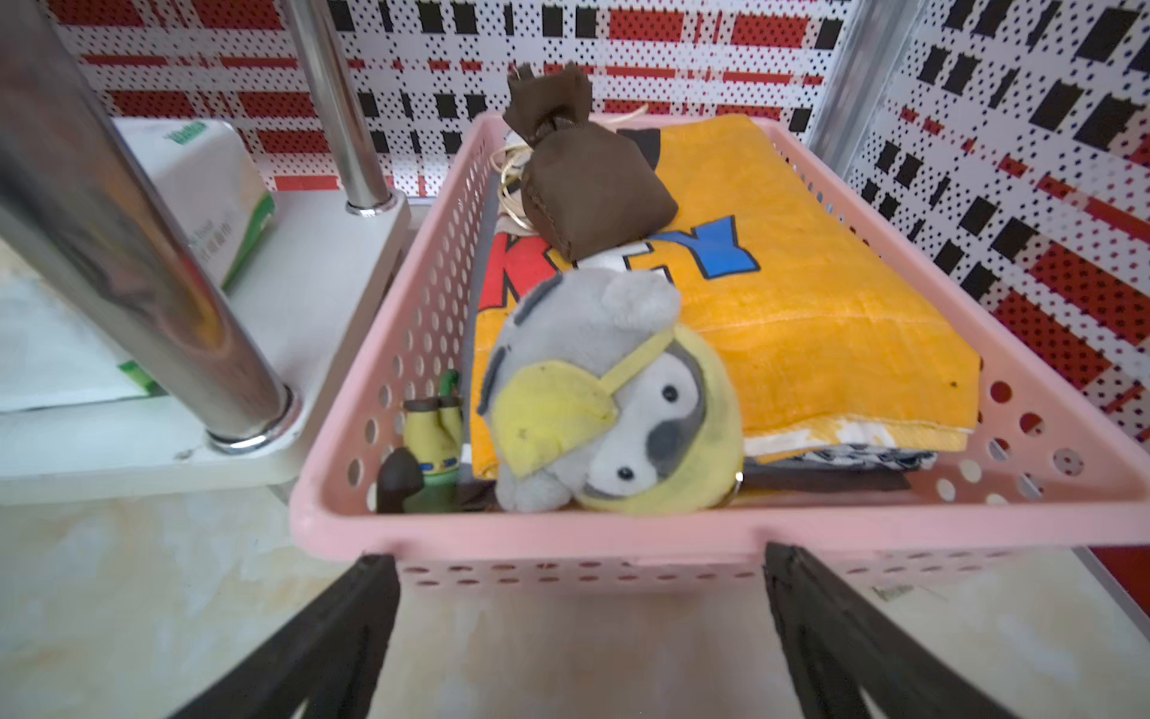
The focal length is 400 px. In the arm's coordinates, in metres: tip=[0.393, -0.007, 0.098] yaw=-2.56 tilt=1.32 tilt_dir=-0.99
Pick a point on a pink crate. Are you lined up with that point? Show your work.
Pink crate: at (622, 537)
Going straight down, the gripper lands at: (574, 682)
Offset right in the picture ≈ 0.011 m
Offset up in the picture ≈ 0.013 m
Picture right, in the arm's axes = (cos(yaw), sin(yaw)) = (cos(-2.56), sin(-2.56)) = (-0.836, -0.549)
Picture up, in the arm's axes = (-sin(yaw), cos(yaw)) = (0.549, -0.836)
Move = offset right * picture right + offset up * picture up = 0.011 * (-0.836, -0.549) + 0.013 * (0.549, -0.836) = (-0.002, -0.017) m
New position = tip + move = (0.393, -0.007) + (-0.002, -0.017) = (0.391, -0.024) m
Distance to move = sqrt((-0.002)^2 + (-0.017)^2) = 0.017 m
Lined up (within 0.02 m)? 0.017 < 0.02, so yes
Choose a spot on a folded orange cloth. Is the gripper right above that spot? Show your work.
Folded orange cloth: at (809, 298)
Going straight down, the gripper lands at: (574, 682)
Offset right in the picture ≈ 0.100 m
Offset up in the picture ≈ 0.112 m
Picture right, in the arm's axes = (cos(yaw), sin(yaw)) = (cos(-2.56), sin(-2.56)) = (-0.836, -0.549)
Picture up, in the arm's axes = (-sin(yaw), cos(yaw)) = (0.549, -0.836)
Move = offset right * picture right + offset up * picture up = 0.100 * (-0.836, -0.549) + 0.112 * (0.549, -0.836) = (-0.022, -0.149) m
New position = tip + move = (0.393, -0.007) + (-0.022, -0.149) = (0.371, -0.156) m
Distance to move = sqrt((-0.022)^2 + (-0.149)^2) = 0.151 m
Lined up (within 0.02 m)? 0.151 >= 0.02, so no
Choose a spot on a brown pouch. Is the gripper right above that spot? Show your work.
Brown pouch: at (592, 186)
Going straight down, the gripper lands at: (574, 682)
Offset right in the picture ≈ 0.004 m
Offset up in the picture ≈ 0.171 m
Picture right, in the arm's axes = (cos(yaw), sin(yaw)) = (cos(-2.56), sin(-2.56)) = (-0.836, -0.549)
Picture up, in the arm's axes = (-sin(yaw), cos(yaw)) = (0.549, -0.836)
Move = offset right * picture right + offset up * picture up = 0.004 * (-0.836, -0.549) + 0.171 * (0.549, -0.836) = (0.091, -0.145) m
New position = tip + move = (0.393, -0.007) + (0.091, -0.145) = (0.484, -0.152) m
Distance to move = sqrt(0.091^2 + (-0.145)^2) = 0.171 m
Lined up (within 0.02 m)? 0.171 >= 0.02, so no
